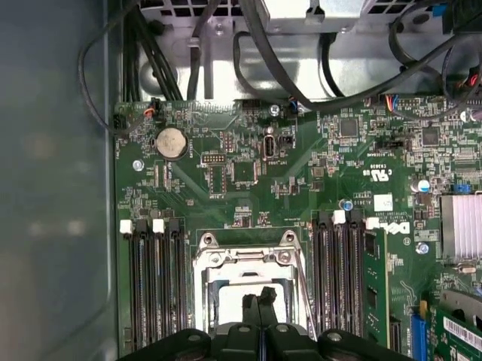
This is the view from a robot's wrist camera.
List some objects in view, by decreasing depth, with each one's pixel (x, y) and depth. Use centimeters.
1. black cable: [241, 79], 22.3 cm
2. black cable: [326, 40], 22.0 cm
3. black cable: [159, 74], 21.6 cm
4. black cable: [141, 27], 21.2 cm
5. black cable: [208, 12], 20.4 cm
6. black RAM slot: [324, 248], 20.4 cm
7. black RAM slot: [180, 268], 20.3 cm
8. black RAM slot: [341, 238], 20.3 cm
9. black RAM slot: [165, 282], 20.2 cm
10. black RAM slot: [150, 244], 20.1 cm
11. black RAM slot: [134, 252], 20.0 cm
12. blue connector: [418, 326], 20.0 cm
13. blue connector: [465, 189], 19.9 cm
14. black RAM slot: [355, 229], 19.9 cm
15. silver heatsink: [462, 215], 19.8 cm
16. black cable: [399, 53], 19.7 cm
17. black cable: [462, 102], 19.4 cm
18. green expansion card: [358, 220], 19.0 cm
19. black cable: [253, 21], 13.8 cm

